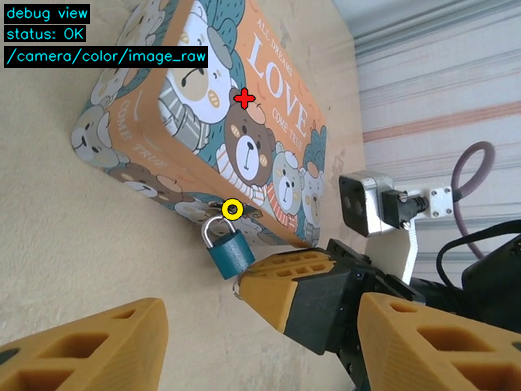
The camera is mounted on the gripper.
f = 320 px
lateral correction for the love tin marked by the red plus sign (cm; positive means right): -0.9
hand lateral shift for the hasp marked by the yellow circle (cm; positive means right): -1.7
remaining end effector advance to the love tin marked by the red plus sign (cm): 12.0
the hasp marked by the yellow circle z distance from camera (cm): 19.6
